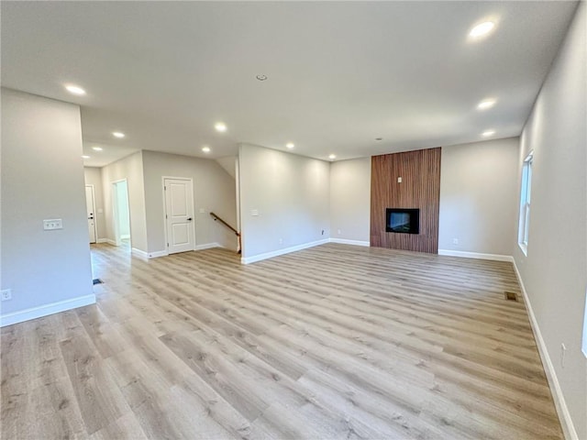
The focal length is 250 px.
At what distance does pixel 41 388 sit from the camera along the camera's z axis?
6.24 feet

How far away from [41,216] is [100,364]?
2.14 meters

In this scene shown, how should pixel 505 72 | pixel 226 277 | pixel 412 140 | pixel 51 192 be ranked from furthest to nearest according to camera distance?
pixel 412 140 > pixel 226 277 > pixel 51 192 > pixel 505 72

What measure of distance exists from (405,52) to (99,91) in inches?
132

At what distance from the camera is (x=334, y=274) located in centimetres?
472

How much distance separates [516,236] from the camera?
4.80 meters

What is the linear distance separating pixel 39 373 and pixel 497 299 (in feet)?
17.0

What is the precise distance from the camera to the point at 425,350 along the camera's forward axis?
7.54 feet

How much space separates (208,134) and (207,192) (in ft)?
9.96

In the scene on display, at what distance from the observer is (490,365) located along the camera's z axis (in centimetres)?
208

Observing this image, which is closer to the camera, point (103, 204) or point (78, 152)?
point (78, 152)

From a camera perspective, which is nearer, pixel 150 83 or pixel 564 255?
pixel 564 255

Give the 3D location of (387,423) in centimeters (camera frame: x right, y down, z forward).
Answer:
(59, 128, 154)

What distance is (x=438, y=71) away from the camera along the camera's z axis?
8.23 ft

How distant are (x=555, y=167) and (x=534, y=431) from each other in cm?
200

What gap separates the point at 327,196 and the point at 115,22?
707cm

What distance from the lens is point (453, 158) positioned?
6062 millimetres

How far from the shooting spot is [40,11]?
1688 mm

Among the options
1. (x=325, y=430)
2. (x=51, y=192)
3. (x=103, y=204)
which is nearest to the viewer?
(x=325, y=430)

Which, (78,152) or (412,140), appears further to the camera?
(412,140)

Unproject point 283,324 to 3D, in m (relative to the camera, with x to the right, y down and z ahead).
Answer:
(-0.11, 1.20, 2.82)

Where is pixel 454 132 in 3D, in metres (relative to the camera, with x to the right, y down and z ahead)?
(3.17, -1.73, 4.85)

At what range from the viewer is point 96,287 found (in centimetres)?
416
